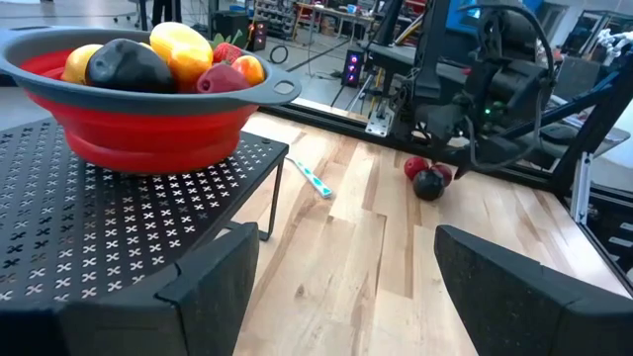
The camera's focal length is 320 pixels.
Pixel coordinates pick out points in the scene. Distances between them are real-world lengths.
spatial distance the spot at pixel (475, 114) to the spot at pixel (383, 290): 309 mm
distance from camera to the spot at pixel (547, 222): 540 mm
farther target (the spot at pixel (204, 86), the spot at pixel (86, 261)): The spot at pixel (204, 86)
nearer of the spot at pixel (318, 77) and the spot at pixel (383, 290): The spot at pixel (383, 290)
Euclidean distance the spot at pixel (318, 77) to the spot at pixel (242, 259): 3081 mm
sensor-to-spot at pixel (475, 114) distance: 490 mm
